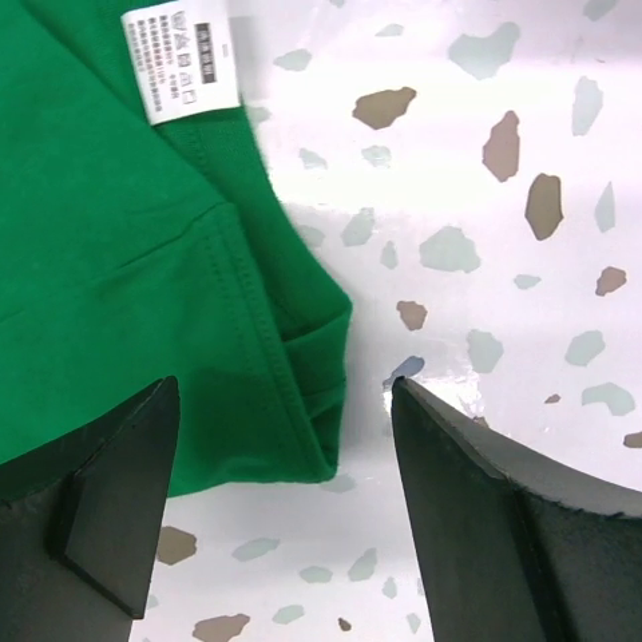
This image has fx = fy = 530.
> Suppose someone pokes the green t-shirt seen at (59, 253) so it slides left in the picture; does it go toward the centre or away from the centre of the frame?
away from the centre
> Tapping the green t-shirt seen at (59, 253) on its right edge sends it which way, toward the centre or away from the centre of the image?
away from the centre
